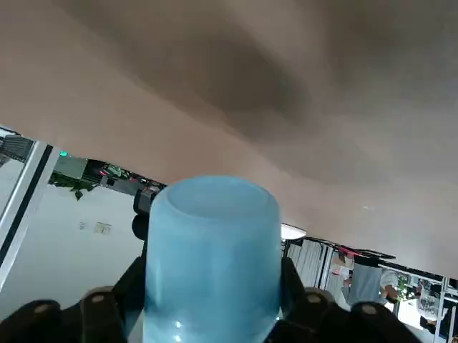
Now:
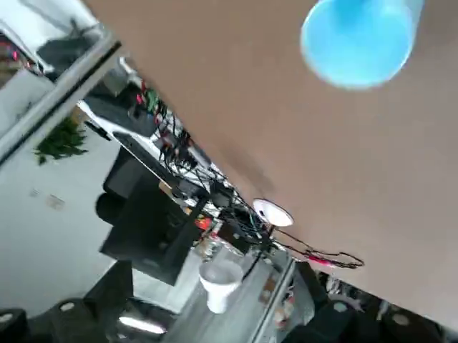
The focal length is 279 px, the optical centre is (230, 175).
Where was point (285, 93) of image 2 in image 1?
hidden
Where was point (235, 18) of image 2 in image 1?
[117, 138]
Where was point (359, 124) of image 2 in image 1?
[306, 201]
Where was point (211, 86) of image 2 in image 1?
[150, 168]
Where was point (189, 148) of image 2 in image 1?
hidden
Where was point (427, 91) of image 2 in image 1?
[355, 194]
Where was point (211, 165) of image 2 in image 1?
hidden
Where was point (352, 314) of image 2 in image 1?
on the gripper
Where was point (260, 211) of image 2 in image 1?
hidden
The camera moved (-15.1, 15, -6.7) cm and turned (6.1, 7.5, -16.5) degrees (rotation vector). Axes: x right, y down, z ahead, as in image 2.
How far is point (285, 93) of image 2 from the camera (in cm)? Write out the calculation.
Same point in image 1: hidden, so can't triangulate
Depth ≈ 40.9 cm
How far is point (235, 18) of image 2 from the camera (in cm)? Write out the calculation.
Same point in image 1: (117, 138)
Lens distortion: small
Corrected for the turn = (117, 138) rotated by (-6.1, -7.5, 16.5) degrees = (86, 129)
Disparity in x = 86 - 235 = -149 px
Pixels from centre = 86 - 230 = -144 px
Depth = (focal length × move right - pixels from centre × move ahead) / disparity = (279 × (-15.1) - (-144) × (-6.7)) / (-149) = (-4212.9 - 964.8) / (-149) = -5177.7 / (-149) = 34.7 cm
